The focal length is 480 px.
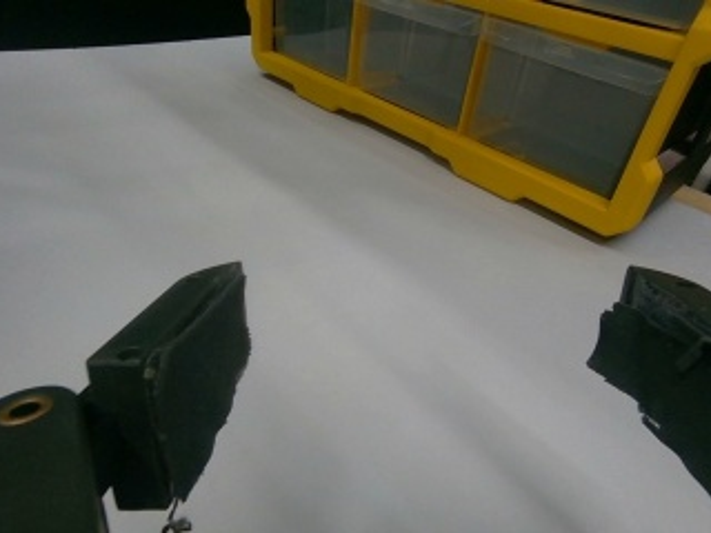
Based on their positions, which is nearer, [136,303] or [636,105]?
[136,303]

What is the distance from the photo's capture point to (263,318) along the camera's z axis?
221 millimetres

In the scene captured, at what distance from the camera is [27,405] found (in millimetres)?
66

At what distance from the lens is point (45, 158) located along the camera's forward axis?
0.323 m

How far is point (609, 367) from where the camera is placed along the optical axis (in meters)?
0.094

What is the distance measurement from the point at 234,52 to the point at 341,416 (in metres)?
0.495

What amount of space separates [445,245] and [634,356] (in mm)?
196

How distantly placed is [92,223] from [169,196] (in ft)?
0.151

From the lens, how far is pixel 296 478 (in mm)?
162

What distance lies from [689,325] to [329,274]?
0.617 ft

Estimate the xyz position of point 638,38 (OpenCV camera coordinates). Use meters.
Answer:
(0.147, -0.118, 0.240)

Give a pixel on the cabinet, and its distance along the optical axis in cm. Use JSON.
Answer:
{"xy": [487, 167], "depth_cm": 33.0}

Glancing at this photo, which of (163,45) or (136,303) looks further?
(163,45)

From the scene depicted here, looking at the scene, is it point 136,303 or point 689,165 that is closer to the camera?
point 136,303

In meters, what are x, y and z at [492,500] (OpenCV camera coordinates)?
(0.046, 0.079, 0.160)

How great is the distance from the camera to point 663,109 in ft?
0.795

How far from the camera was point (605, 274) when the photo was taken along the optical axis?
0.269 m

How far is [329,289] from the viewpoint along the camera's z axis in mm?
240
